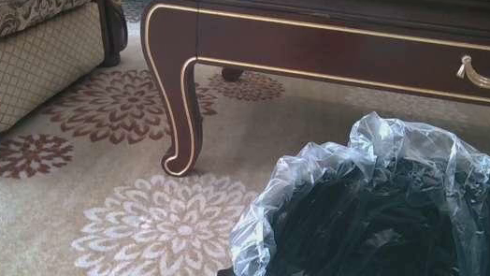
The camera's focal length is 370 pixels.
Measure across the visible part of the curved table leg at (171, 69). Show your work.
Physical size ≈ 41.0 cm
Edges: (168, 2), (176, 175)
Size in pixels = √((176 - 168)² + (175 - 2)²) = 173 px
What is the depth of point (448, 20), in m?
0.63
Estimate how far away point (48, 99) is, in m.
1.26
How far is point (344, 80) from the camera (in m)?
0.74
